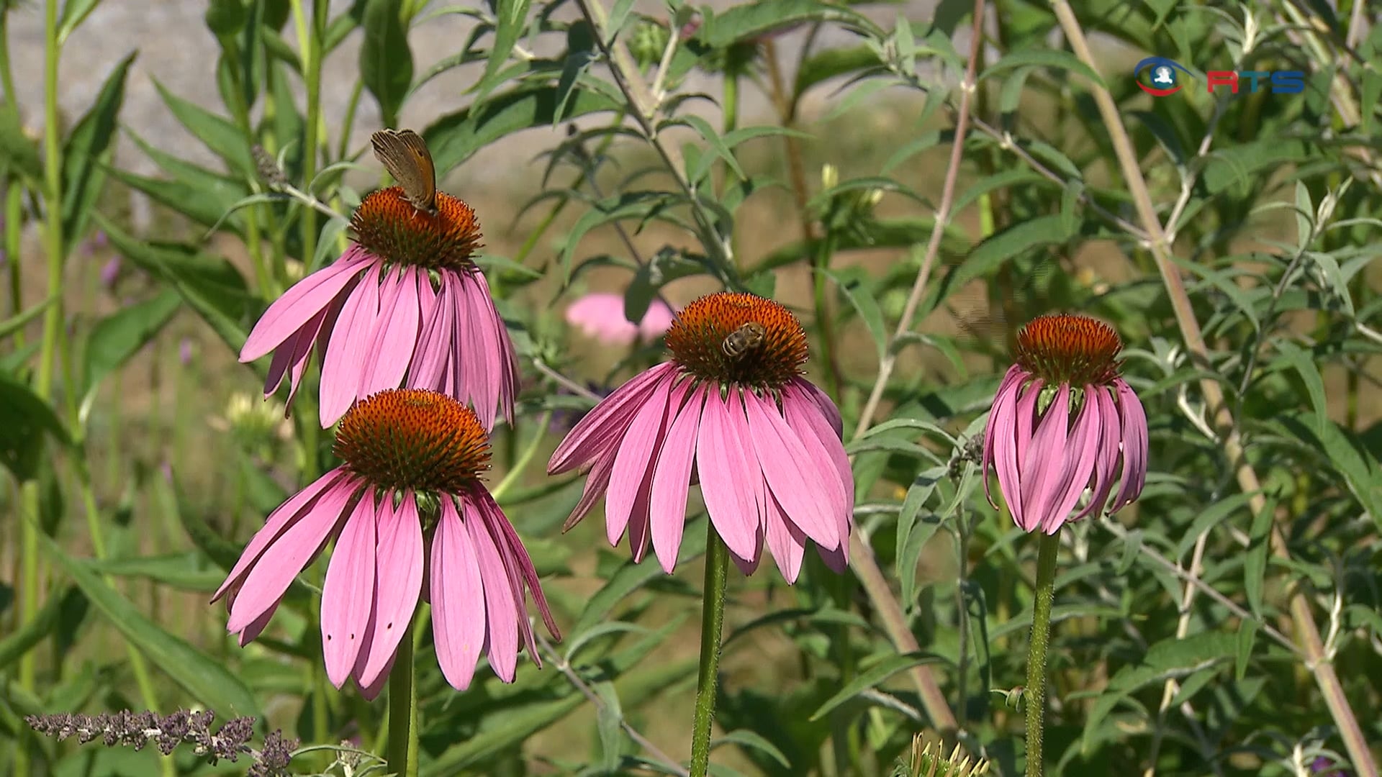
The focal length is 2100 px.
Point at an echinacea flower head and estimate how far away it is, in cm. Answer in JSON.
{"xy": [397, 547], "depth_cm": 44.3}
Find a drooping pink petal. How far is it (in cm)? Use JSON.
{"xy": [348, 591], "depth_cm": 43.7}
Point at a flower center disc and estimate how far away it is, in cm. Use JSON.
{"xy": [414, 441], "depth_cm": 45.2}
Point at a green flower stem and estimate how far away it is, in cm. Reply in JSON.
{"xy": [708, 649], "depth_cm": 45.1}
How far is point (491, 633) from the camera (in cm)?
44.2
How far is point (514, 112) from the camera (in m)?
0.653
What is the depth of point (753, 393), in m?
0.478
